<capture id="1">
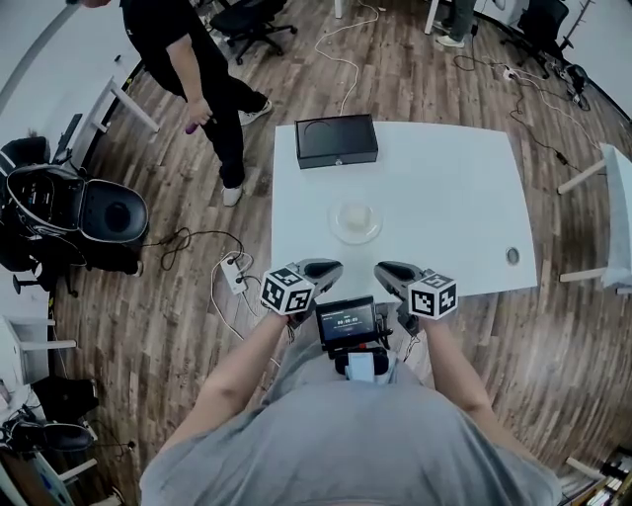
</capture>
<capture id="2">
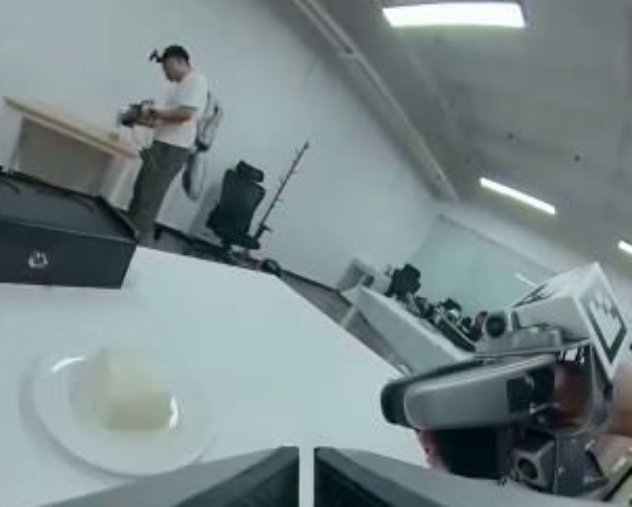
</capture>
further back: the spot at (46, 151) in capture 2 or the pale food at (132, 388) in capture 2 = the spot at (46, 151) in capture 2
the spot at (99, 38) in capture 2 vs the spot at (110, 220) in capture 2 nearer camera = the spot at (110, 220) in capture 2
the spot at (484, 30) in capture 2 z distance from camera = 9.1 ft
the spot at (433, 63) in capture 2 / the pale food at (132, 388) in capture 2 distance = 14.9 ft
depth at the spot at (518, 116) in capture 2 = 12.2 ft
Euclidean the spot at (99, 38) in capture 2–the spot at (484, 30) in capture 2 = 11.6 ft
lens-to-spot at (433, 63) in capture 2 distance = 12.0 ft
